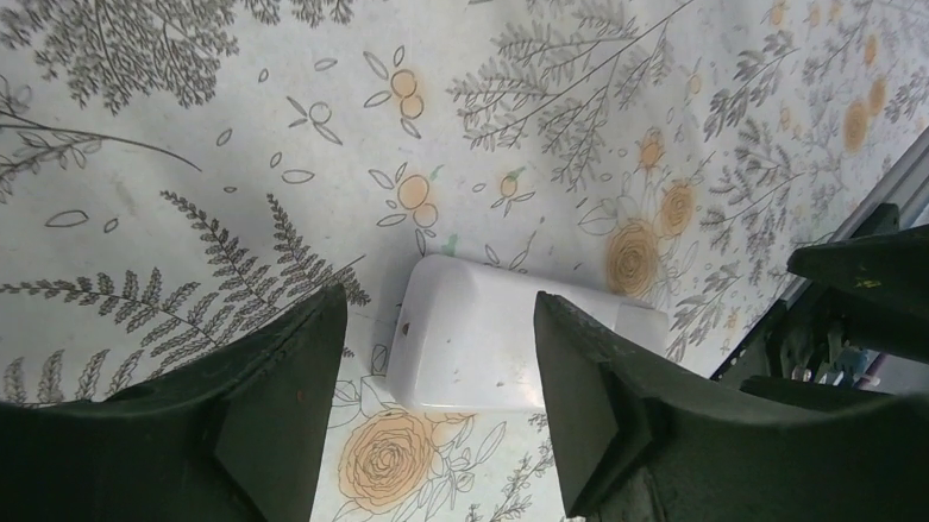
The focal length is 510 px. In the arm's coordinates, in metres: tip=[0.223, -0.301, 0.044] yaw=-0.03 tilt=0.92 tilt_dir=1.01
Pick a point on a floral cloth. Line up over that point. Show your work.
Floral cloth: at (248, 124)
Spot straight below the gripper: (384, 285)
Offset right in the picture ≈ -0.044 m
Offset up in the picture ≈ 0.052 m
Picture right, in the arm's axes = (cos(yaw), sin(yaw)) = (cos(-0.03), sin(-0.03)) = (1.000, -0.030)
Picture up, in the arm's axes = (-sin(yaw), cos(yaw)) = (0.030, 1.000)
Move = offset right × picture right + offset up × picture up = -0.044 × (1.000, -0.030) + 0.052 × (0.030, 1.000) = (-0.042, 0.053) m
Target = tip + move = (0.223, -0.301) + (-0.042, 0.053) = (0.181, -0.248) m
Distance to move = √((-0.042)² + 0.053²) = 0.068 m
Lined up before moving (within 0.02 m)? 0.068 ≥ 0.02, so no
